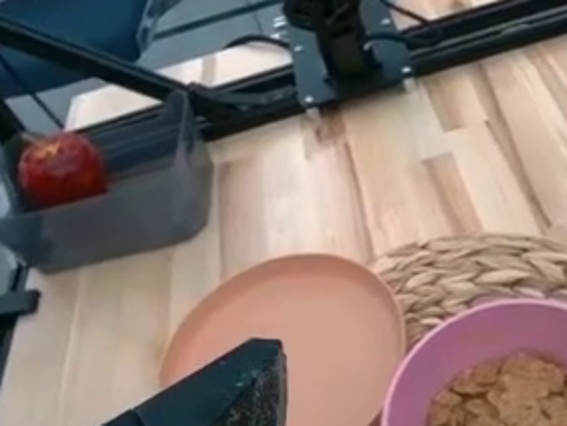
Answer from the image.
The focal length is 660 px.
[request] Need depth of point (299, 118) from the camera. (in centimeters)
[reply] 72.9 cm
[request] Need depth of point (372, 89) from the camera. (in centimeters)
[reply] 69.3 cm
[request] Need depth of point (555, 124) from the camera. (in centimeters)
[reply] 58.7 cm
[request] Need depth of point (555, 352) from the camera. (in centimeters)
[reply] 37.6 cm
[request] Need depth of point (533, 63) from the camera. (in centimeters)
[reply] 66.1 cm
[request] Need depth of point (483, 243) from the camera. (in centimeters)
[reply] 50.9 cm
